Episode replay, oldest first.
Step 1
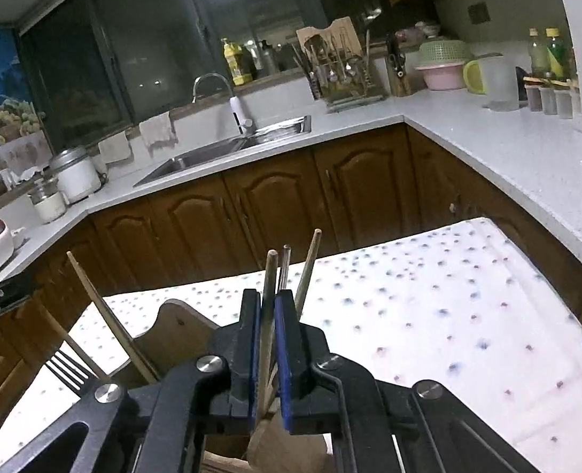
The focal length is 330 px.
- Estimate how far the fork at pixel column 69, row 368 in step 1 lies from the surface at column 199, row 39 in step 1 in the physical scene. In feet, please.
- Approximately 6.1 ft
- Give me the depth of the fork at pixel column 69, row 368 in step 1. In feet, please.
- Approximately 0.6 ft
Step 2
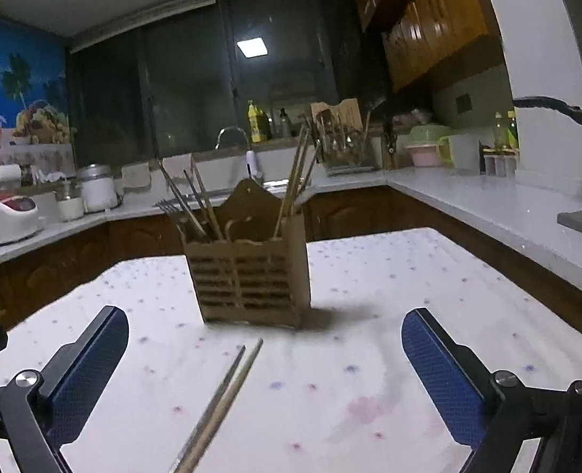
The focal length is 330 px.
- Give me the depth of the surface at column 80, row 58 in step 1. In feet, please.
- Approximately 5.3 ft
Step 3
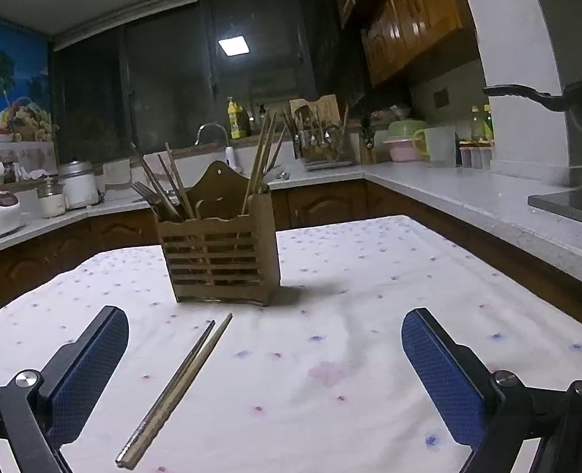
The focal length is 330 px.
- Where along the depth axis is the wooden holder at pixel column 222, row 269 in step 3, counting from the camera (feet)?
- Approximately 1.3 ft
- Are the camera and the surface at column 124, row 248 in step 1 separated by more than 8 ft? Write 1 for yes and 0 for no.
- 0
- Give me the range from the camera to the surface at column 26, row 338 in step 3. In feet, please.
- Approximately 1.1 ft
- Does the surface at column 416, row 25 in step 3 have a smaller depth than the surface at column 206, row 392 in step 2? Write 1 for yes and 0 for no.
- 0
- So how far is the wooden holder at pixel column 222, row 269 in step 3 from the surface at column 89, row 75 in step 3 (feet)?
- Approximately 8.1 ft
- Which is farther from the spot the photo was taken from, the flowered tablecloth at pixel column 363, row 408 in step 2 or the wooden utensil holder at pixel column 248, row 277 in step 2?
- The wooden utensil holder
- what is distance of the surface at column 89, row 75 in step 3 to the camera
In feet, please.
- Approximately 6.4 ft
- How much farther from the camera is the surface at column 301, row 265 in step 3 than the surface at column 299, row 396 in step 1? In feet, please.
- 1.5 ft
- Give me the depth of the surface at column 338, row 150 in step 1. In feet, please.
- Approximately 3.7 ft
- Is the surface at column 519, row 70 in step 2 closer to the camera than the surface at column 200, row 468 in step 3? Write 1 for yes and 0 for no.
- 0
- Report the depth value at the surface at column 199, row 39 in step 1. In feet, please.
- Approximately 5.2 ft
